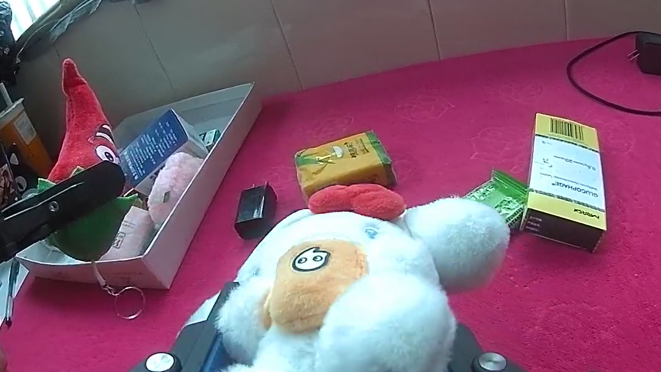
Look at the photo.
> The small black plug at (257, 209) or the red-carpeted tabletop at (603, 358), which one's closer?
The red-carpeted tabletop
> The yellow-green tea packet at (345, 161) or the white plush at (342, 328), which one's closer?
The white plush
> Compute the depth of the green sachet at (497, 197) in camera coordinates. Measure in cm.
24.2 centimeters
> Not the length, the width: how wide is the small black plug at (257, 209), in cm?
3.3 centimeters
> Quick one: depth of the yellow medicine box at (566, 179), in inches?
8.3 inches
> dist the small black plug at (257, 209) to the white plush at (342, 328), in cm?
24.1 centimeters
